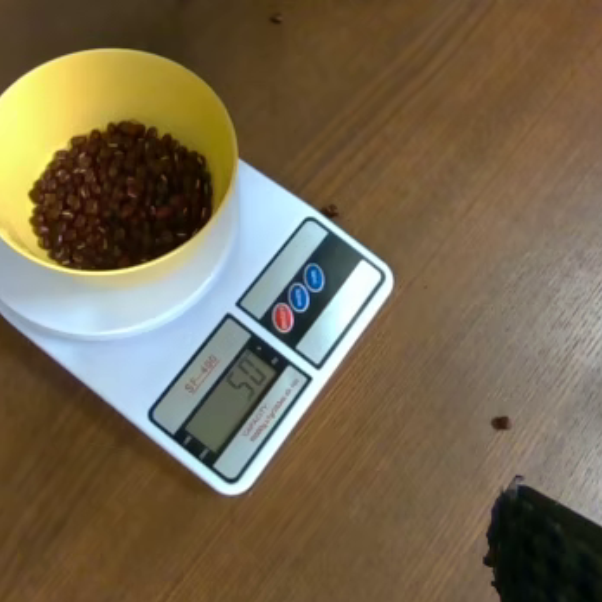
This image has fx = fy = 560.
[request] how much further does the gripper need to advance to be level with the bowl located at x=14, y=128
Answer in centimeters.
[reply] 21.3cm
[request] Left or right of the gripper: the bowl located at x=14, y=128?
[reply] left
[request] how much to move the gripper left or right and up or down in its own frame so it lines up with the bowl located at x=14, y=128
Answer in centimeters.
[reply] left 10.9cm, then up 3.3cm
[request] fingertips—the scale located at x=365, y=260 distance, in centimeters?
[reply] 23.8cm
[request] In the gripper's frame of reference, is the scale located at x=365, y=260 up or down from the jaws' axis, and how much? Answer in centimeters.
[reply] down 3.9cm
